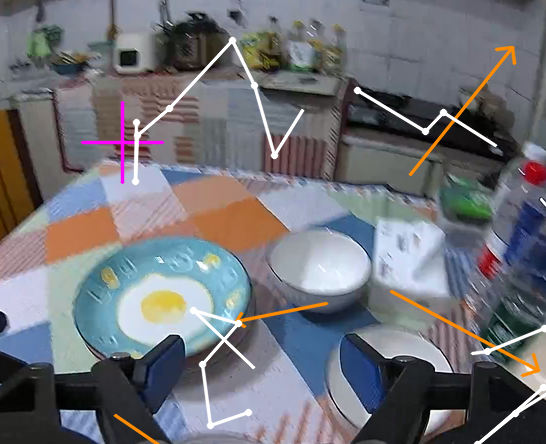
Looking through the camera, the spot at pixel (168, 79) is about 1.46 meters away.
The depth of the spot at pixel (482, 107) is 1.29 meters.
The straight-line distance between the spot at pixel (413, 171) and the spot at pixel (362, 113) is 0.29 meters.
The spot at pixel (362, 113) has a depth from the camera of 1.37 meters.
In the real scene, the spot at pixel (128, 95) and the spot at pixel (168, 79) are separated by 0.19 meters, point to point.
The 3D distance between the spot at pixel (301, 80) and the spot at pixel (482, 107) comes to 0.74 meters.
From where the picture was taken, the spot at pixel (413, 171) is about 1.35 meters away.
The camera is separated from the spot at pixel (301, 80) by 1.39 meters.
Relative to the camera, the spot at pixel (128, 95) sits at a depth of 1.47 meters.
